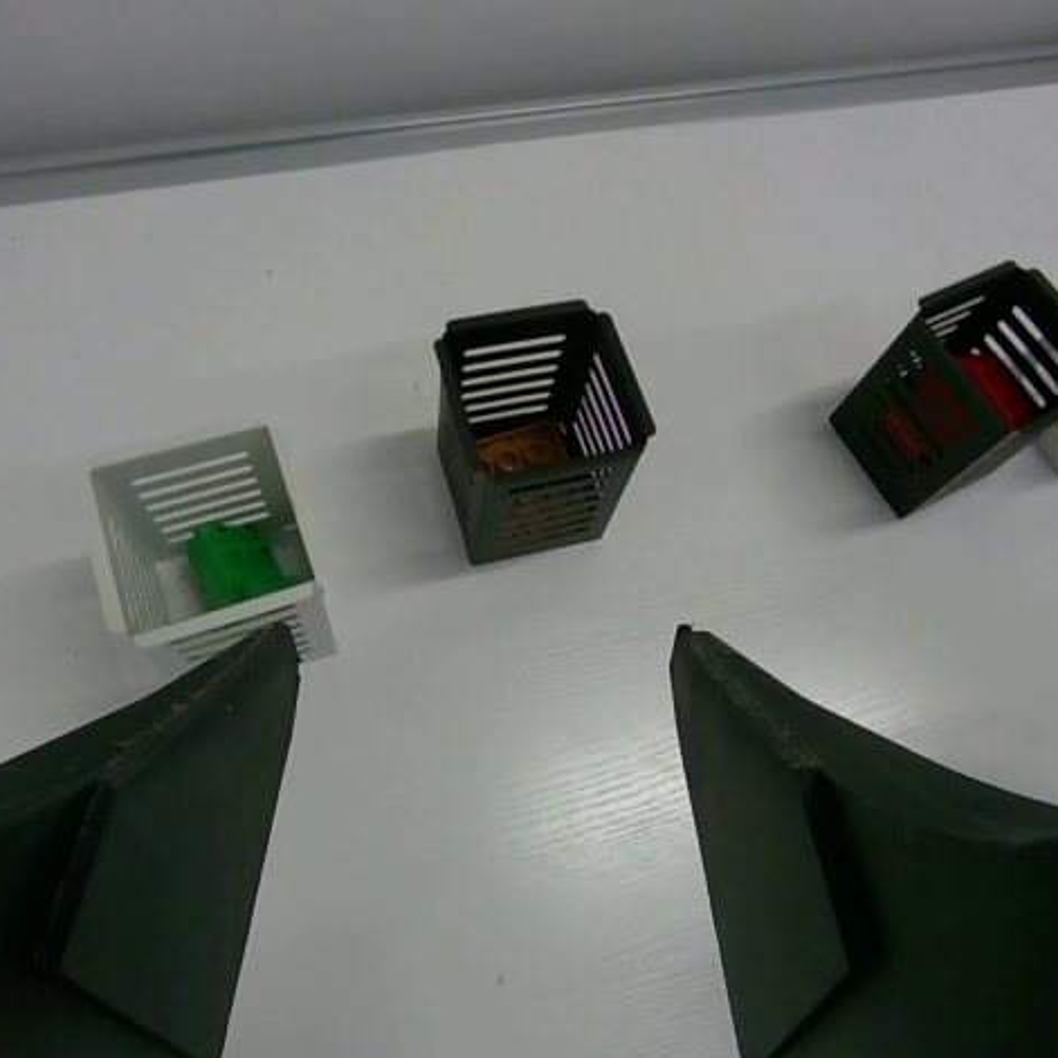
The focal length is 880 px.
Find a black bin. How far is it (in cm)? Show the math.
Location: (544, 427)
Opposite edges: (520, 312), (568, 545)
Size in the image = √((568 − 520)² + (545 − 312)²) = 238 px
True size ≈ 12.4 cm
Distance = focal length × true size ÷ size in the image = 880 × 12.4 ÷ 238 = 45.8 cm
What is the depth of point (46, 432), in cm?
47.3
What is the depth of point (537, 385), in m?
0.46
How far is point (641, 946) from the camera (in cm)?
40.3
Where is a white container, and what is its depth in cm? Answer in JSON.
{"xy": [156, 495], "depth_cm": 38.8}
